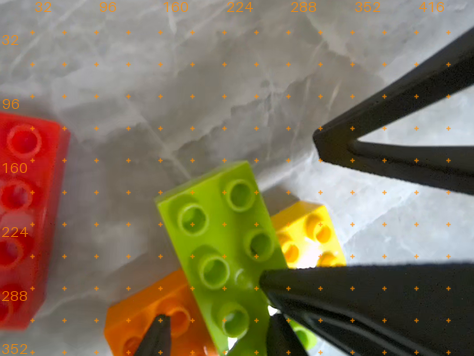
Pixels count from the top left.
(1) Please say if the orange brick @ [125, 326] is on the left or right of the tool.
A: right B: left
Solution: B: left
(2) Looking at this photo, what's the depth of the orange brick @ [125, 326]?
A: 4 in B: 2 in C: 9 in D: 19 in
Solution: A: 4 in
